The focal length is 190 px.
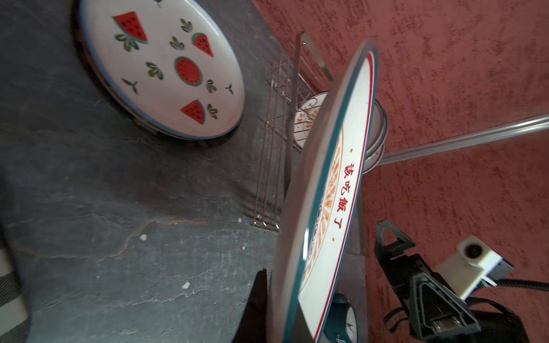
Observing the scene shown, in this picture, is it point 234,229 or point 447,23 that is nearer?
point 234,229

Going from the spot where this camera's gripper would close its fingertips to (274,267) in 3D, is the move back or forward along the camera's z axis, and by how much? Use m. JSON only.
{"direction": "back", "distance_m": 0.023}

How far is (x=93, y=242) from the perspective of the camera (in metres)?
0.19

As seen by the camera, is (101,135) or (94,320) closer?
(94,320)

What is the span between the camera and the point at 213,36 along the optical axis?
317 millimetres

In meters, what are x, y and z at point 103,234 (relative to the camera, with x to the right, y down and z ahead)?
(-0.172, 0.062, 0.196)

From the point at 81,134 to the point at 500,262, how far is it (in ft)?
1.72

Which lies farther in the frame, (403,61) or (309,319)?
(403,61)

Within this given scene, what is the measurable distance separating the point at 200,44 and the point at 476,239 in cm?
49.1

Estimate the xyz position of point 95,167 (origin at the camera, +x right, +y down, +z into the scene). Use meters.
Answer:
(-0.185, -0.002, 0.202)

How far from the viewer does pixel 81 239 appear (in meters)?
0.18

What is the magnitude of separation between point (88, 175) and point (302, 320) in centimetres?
24.1

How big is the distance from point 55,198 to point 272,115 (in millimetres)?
384

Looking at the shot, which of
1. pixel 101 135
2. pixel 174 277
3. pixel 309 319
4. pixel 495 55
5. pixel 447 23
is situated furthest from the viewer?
pixel 495 55

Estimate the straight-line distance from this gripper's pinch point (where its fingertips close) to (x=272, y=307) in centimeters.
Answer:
3.0

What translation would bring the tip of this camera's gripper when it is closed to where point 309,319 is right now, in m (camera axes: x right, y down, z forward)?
(0.031, 0.063, 0.062)

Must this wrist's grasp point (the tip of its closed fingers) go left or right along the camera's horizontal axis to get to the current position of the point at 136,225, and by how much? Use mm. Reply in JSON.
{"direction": "left", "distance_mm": 154}

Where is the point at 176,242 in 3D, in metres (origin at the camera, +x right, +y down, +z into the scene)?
(-0.123, 0.087, 0.248)

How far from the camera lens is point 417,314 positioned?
235 millimetres

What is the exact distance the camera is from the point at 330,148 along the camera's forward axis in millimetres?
69

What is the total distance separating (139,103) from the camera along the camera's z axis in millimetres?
213

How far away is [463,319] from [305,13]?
64.8 cm

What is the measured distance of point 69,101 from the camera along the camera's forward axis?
19.6cm

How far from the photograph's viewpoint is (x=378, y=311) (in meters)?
0.72

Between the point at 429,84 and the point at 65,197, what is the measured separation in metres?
0.87

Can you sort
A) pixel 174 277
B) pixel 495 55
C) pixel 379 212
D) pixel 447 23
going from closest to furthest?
1. pixel 174 277
2. pixel 447 23
3. pixel 495 55
4. pixel 379 212

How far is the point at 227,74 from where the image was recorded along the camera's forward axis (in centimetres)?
33.1
